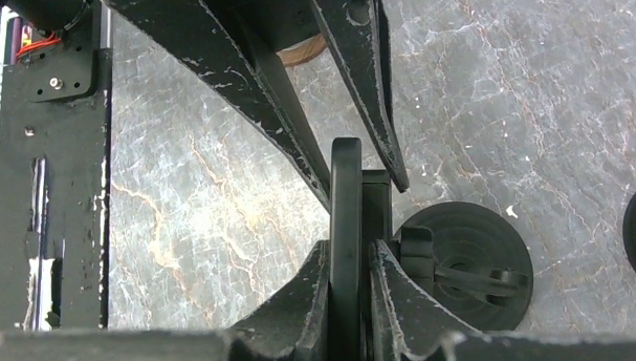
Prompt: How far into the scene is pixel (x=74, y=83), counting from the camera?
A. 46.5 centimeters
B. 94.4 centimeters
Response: A

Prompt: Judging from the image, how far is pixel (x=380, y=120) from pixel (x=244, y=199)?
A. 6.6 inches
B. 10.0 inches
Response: B

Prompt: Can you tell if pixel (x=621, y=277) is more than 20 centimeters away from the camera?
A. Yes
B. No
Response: A

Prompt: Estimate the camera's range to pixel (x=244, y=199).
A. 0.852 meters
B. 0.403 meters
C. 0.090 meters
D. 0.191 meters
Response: B

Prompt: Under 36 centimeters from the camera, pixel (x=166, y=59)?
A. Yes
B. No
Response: B

